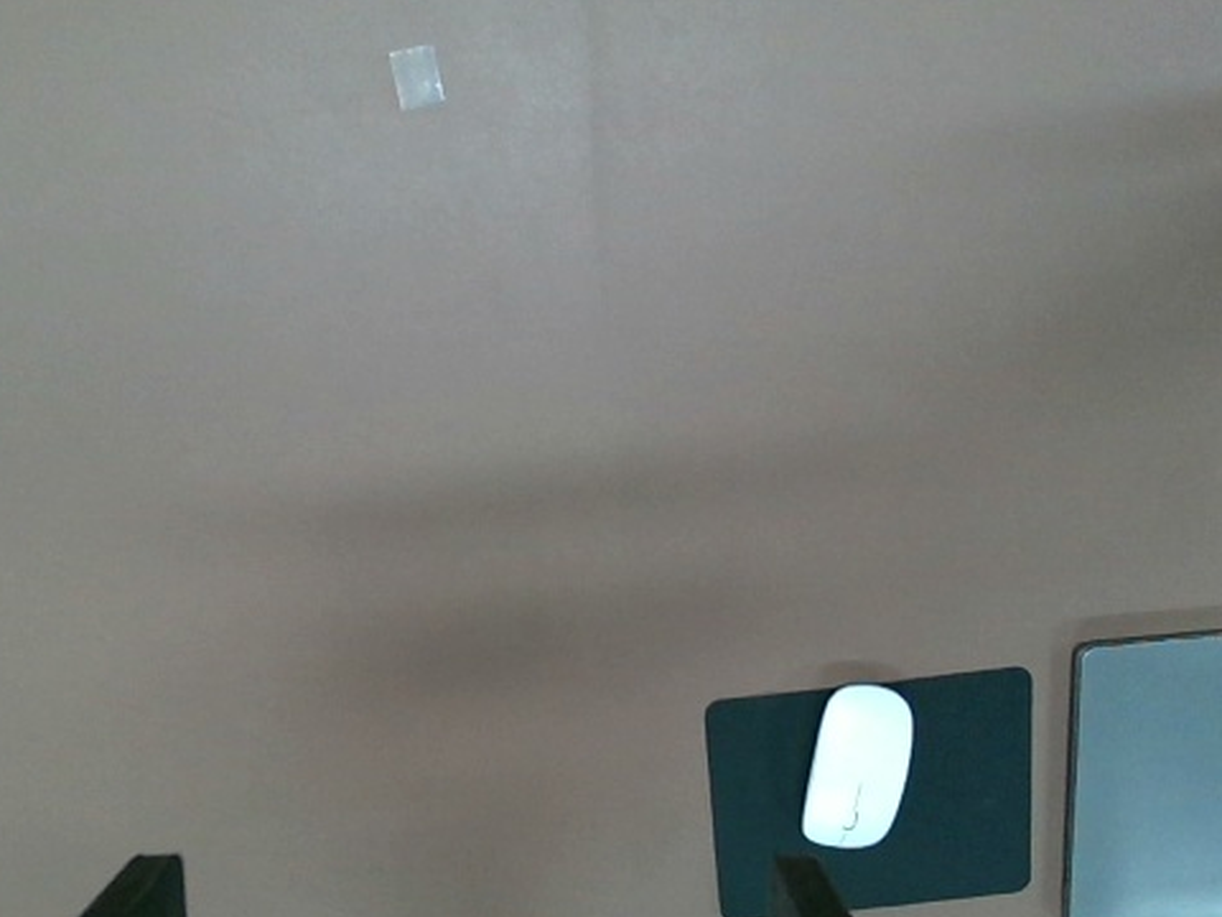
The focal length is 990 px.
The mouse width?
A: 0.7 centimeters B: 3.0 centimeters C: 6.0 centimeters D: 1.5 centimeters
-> C
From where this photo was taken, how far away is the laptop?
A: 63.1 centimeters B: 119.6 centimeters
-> A
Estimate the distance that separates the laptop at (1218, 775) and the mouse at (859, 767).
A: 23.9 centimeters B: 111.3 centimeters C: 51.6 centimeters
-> A
